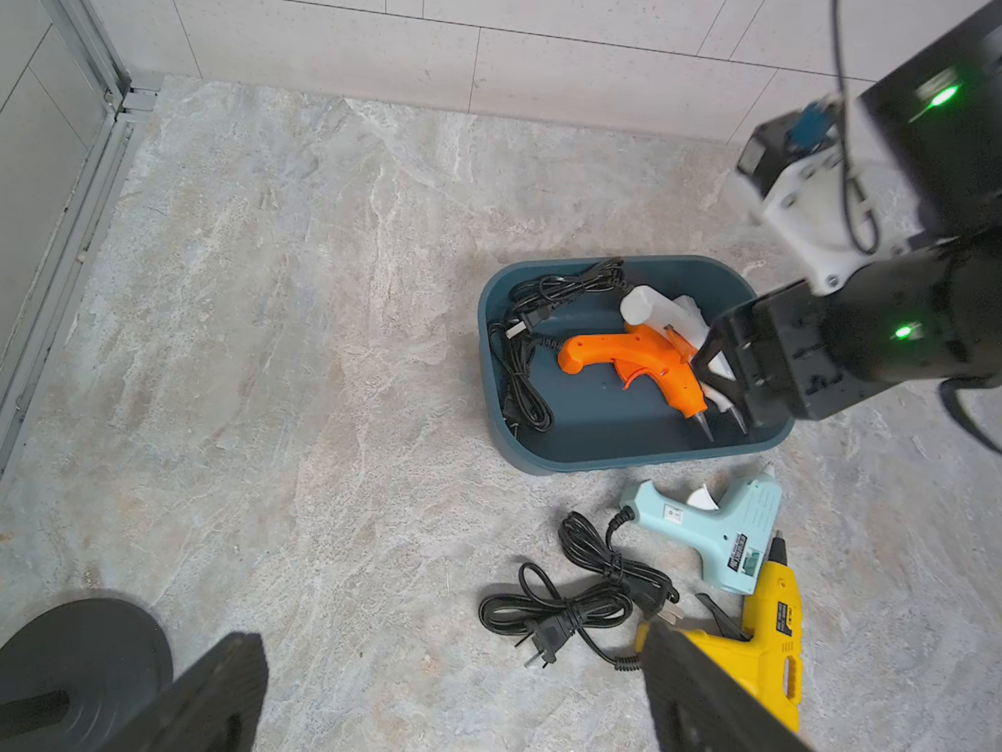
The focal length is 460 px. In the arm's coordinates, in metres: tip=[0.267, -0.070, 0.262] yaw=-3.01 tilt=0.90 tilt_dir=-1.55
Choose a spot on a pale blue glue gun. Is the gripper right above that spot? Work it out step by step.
Pale blue glue gun: pixel (727, 530)
Spot straight below the gripper: (411, 619)
Offset right in the image ≈ 0.236 m
Offset up in the image ≈ 0.054 m
Image right, in the arm's axes = (cos(yaw), sin(yaw)) = (cos(-3.01), sin(-3.01)) = (-0.991, -0.131)
Image up, in the arm's axes = (-sin(yaw), cos(yaw)) = (0.131, -0.991)
Move = offset right × image right + offset up × image up = 0.236 × (-0.991, -0.131) + 0.054 × (0.131, -0.991) = (-0.227, -0.084) m
New position = tip + move = (0.267, -0.070) + (-0.227, -0.084) = (0.040, -0.154) m
Length of the move = √((-0.227)² + (-0.084)²) = 0.242 m
Lined up (within 0.02 m)? 0.242 ≥ 0.02, so no
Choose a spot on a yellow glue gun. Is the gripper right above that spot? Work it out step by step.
Yellow glue gun: pixel (758, 655)
Spot straight below the gripper: (411, 619)
Offset right in the image ≈ 0.242 m
Offset up in the image ≈ -0.024 m
Image right, in the arm's axes = (cos(yaw), sin(yaw)) = (cos(-3.01), sin(-3.01)) = (-0.991, -0.131)
Image up, in the arm's axes = (-sin(yaw), cos(yaw)) = (0.131, -0.991)
Move = offset right × image right + offset up × image up = 0.242 × (-0.991, -0.131) + (-0.024) × (0.131, -0.991) = (-0.243, -0.008) m
New position = tip + move = (0.267, -0.070) + (-0.243, -0.008) = (0.024, -0.078) m
Length of the move = √((-0.243)² + (-0.008)²) = 0.243 m
Lined up (within 0.02 m)? 0.243 ≥ 0.02, so no
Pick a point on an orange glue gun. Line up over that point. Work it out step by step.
Orange glue gun: pixel (641, 352)
Spot straight below the gripper: (411, 619)
Offset right in the image ≈ 0.188 m
Offset up in the image ≈ 0.191 m
Image right, in the arm's axes = (cos(yaw), sin(yaw)) = (cos(-3.01), sin(-3.01)) = (-0.991, -0.131)
Image up, in the arm's axes = (-sin(yaw), cos(yaw)) = (0.131, -0.991)
Move = offset right × image right + offset up × image up = 0.188 × (-0.991, -0.131) + 0.191 × (0.131, -0.991) = (-0.161, -0.214) m
New position = tip + move = (0.267, -0.070) + (-0.161, -0.214) = (0.106, -0.284) m
Length of the move = √((-0.161)² + (-0.214)²) = 0.268 m
Lined up already (within 0.02 m)? 0.268 ≥ 0.02, so no
